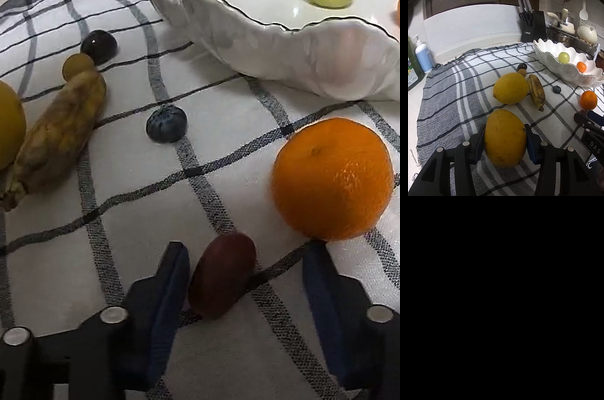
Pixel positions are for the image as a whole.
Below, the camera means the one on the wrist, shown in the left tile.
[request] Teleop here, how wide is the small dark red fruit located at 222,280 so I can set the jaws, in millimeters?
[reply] 18 millimeters
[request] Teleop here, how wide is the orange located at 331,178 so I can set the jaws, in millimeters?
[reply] 44 millimeters
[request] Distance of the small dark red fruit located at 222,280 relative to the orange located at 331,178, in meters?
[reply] 0.050 meters
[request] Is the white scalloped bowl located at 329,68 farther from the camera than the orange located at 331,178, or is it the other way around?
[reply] the white scalloped bowl
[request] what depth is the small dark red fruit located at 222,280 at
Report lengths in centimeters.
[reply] 11.0 centimeters
